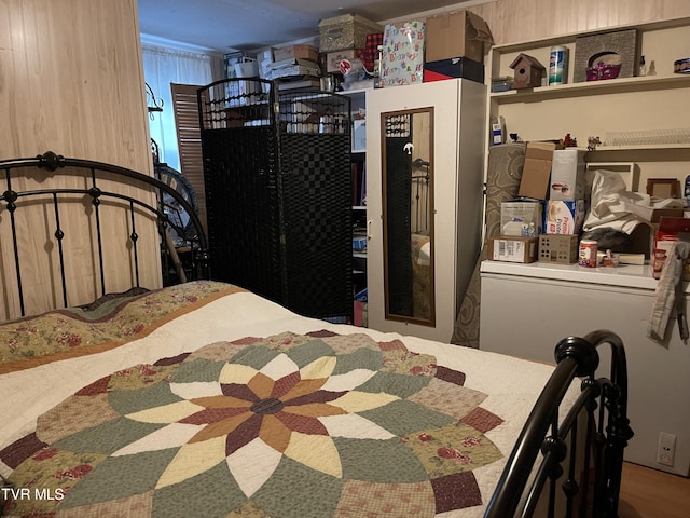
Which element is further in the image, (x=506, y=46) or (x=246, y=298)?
(x=506, y=46)

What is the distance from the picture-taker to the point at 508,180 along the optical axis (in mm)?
2758

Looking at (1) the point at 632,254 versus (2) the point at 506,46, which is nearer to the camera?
(1) the point at 632,254

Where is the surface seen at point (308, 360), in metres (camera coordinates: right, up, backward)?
(-0.12, -0.34, -1.67)

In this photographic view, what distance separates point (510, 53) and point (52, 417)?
3004 mm

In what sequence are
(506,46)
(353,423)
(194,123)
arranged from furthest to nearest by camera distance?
(194,123)
(506,46)
(353,423)

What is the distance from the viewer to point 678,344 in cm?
207

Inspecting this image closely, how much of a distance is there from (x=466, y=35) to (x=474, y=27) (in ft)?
0.35

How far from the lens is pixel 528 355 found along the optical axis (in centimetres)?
246

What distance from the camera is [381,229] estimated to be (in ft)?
10.8

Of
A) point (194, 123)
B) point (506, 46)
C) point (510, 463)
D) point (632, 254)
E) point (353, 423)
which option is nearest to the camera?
point (510, 463)

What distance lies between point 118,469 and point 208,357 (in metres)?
0.64

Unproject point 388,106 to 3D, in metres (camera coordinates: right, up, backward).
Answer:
(0.27, 0.95, -3.12)

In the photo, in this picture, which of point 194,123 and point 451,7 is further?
point 194,123

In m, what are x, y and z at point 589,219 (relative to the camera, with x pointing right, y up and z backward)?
(1.24, 0.20, -2.55)

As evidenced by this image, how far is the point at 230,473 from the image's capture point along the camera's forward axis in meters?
1.08

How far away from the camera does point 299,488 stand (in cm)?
102

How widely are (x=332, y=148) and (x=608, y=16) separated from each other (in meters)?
1.69

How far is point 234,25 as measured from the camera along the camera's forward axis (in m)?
3.59

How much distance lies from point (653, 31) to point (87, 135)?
2.79 meters

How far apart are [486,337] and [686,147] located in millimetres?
1348

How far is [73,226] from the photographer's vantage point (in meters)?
2.10

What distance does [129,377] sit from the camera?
158cm
